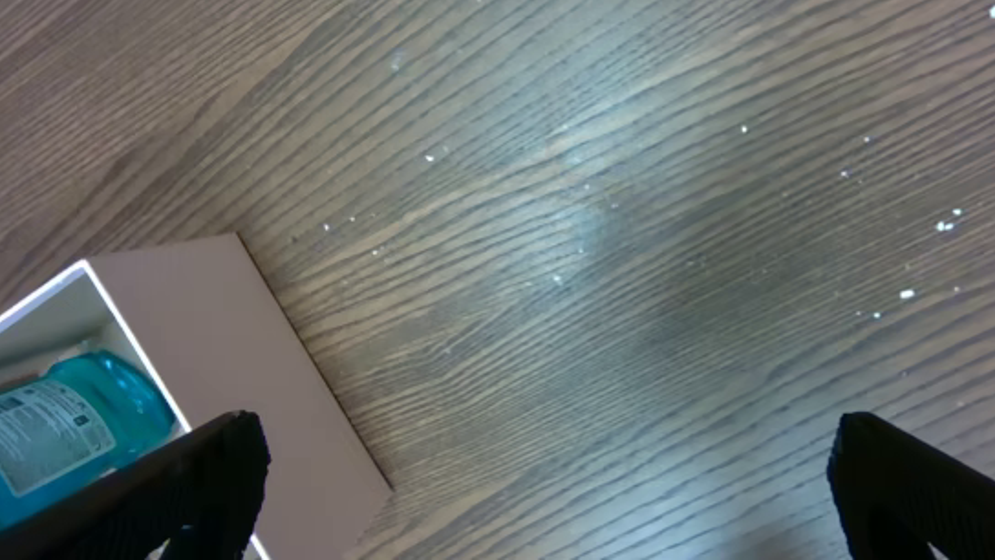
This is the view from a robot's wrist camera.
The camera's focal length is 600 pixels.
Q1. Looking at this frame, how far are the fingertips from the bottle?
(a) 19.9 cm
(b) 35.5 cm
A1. (b)

